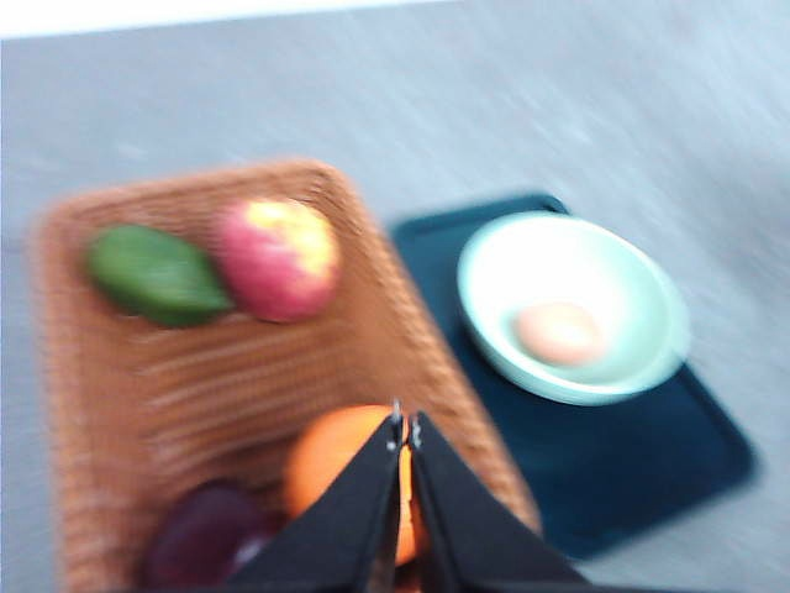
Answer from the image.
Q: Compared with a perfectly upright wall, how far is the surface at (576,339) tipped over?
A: Around 68°.
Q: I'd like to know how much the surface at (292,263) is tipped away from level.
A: Around 53°.
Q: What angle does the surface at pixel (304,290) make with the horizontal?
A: Around 76°.
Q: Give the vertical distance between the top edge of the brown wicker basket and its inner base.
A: Around 2.2 inches.
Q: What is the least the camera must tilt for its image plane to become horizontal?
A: Around 38°.
